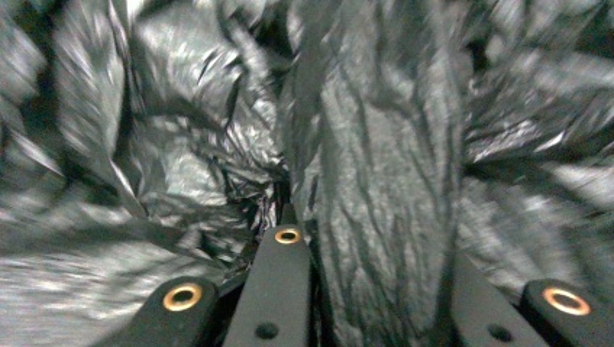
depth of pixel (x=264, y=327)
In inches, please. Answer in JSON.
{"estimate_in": 2.1}
